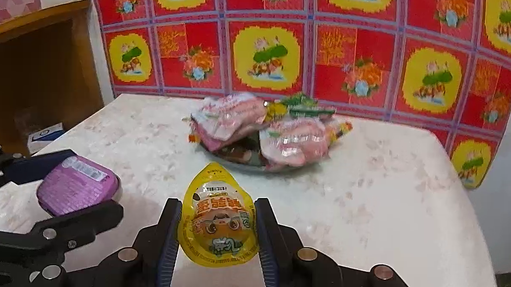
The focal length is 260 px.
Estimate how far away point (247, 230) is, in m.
0.103
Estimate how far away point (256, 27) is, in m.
0.389
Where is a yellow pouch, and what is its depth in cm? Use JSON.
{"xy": [218, 223], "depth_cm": 10.5}
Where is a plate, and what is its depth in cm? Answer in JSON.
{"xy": [240, 166], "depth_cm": 26.8}
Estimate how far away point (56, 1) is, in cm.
50.8
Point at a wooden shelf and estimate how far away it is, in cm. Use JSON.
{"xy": [9, 67], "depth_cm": 58.5}
